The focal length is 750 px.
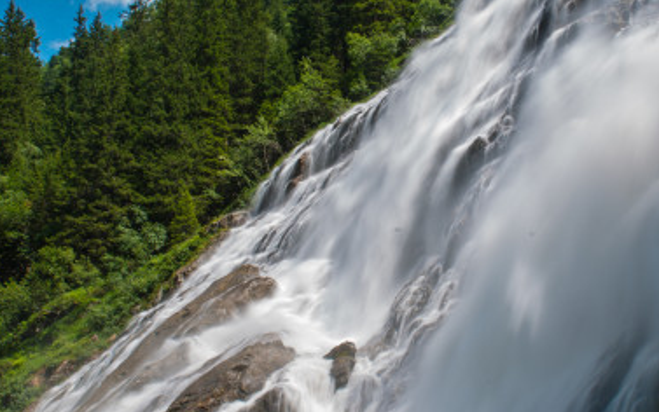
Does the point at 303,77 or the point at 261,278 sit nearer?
the point at 261,278

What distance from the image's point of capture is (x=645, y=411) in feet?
29.5

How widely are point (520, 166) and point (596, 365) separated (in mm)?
6675

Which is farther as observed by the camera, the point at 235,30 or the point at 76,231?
the point at 235,30

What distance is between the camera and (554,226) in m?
13.7

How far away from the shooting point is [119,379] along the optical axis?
19.8 metres

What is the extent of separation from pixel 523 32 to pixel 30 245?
31.9 metres

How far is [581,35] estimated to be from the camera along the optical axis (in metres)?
18.8

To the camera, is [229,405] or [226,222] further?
[226,222]

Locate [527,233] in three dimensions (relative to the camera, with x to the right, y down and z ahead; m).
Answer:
(3.84, 0.52, 14.24)

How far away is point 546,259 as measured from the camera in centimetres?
1321

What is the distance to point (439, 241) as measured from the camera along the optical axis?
702 inches

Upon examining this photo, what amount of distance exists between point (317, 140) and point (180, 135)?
547 inches

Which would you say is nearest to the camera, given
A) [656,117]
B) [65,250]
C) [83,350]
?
[656,117]

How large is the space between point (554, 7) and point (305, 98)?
1749 centimetres

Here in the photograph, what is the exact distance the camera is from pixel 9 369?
3205 centimetres

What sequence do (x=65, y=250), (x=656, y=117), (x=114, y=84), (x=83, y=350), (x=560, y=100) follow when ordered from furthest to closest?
(x=114, y=84), (x=65, y=250), (x=83, y=350), (x=560, y=100), (x=656, y=117)

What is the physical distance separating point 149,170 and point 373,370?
27.6m

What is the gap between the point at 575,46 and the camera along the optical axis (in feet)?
61.3

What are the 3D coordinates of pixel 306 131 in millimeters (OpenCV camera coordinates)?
(-1042, -3724, 37222)

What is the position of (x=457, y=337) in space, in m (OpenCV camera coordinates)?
(2.40, 2.43, 13.92)

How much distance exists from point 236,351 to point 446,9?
23999 millimetres

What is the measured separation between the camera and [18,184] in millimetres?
54706
